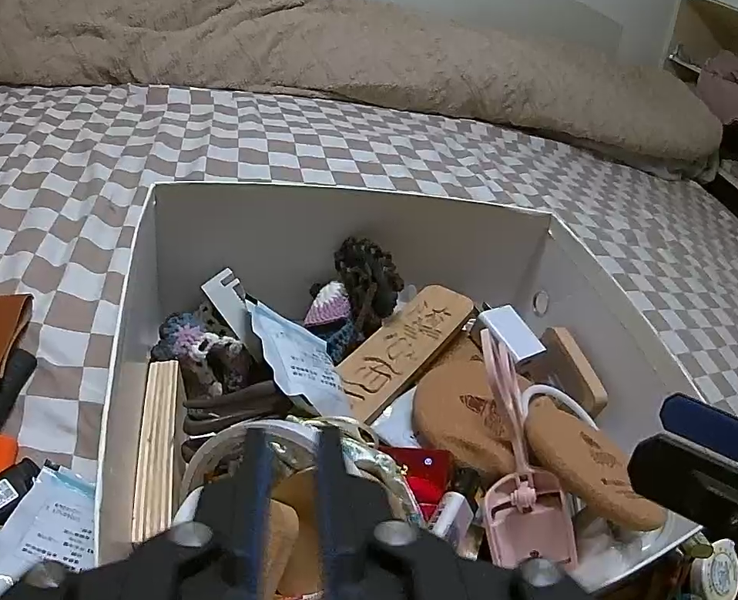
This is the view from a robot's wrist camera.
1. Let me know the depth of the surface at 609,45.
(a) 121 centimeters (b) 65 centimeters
a
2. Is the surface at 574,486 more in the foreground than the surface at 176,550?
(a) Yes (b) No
b
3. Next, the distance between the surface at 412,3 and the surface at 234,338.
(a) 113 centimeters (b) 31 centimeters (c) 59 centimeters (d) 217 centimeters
a
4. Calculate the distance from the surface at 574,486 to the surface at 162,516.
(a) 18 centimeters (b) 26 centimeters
a
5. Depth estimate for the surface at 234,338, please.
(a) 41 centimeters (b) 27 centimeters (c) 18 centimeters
b
